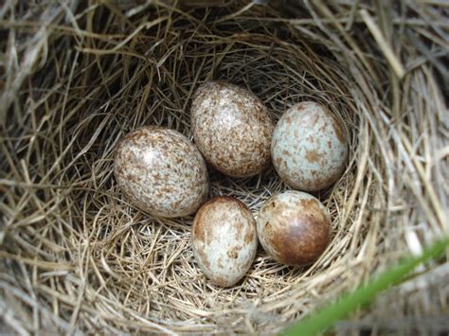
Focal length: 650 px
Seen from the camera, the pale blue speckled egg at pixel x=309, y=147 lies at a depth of 12.6 centimetres.
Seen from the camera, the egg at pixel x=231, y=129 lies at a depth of 13.1 centimetres.
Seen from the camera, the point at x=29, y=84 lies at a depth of 11.6 centimetres.
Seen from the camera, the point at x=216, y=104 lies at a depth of 13.3 centimetres.
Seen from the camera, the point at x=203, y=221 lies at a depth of 13.1 centimetres.
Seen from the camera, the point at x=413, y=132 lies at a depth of 11.3 centimetres.
